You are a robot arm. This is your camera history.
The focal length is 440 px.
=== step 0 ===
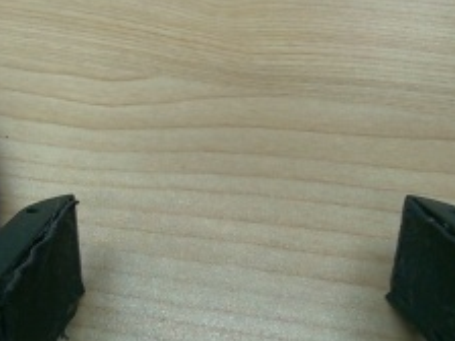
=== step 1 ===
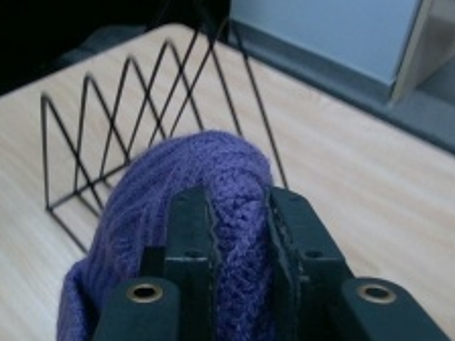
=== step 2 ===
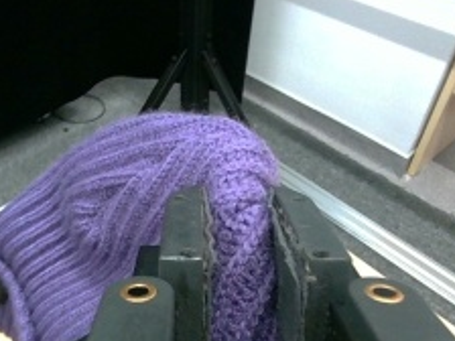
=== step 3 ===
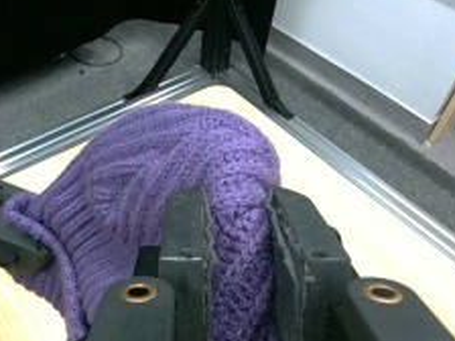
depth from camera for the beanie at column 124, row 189 The camera is 15.6 cm from the beanie at column 124, row 189.
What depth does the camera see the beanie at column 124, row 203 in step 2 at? Somewhere near 14.8 cm.
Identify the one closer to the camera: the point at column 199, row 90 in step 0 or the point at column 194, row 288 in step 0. The point at column 194, row 288 in step 0.
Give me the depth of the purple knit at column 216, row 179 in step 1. Estimated at 11.9 cm.
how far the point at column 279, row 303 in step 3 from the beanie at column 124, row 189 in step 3 Looks like 8.5 cm.
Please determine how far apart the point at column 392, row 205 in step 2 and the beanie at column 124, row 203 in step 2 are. It comes to 135.6 cm.
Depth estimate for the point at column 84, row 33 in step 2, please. 154.0 cm, roughly.
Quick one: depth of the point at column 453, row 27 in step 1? Looks like 160.4 cm.
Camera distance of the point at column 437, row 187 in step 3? I'd say 133.8 cm.
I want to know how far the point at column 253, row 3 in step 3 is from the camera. Maybe 139.8 cm.
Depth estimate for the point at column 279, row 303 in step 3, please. The point at column 279, row 303 in step 3 sits about 8.8 cm away.
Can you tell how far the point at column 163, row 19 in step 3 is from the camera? The point at column 163, row 19 in step 3 sits about 172.2 cm away.
